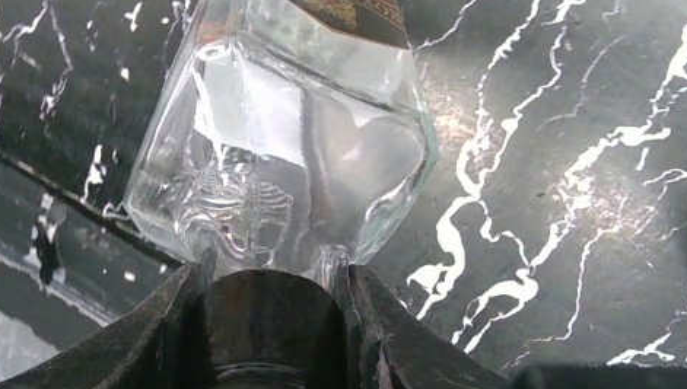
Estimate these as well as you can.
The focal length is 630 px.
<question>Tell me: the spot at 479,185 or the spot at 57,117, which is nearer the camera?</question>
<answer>the spot at 479,185</answer>
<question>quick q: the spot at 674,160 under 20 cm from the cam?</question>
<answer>no</answer>
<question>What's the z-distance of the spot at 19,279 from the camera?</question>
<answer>45 cm</answer>
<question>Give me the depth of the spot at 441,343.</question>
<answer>9 cm</answer>
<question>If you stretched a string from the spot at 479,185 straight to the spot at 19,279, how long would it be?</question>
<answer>34 cm</answer>
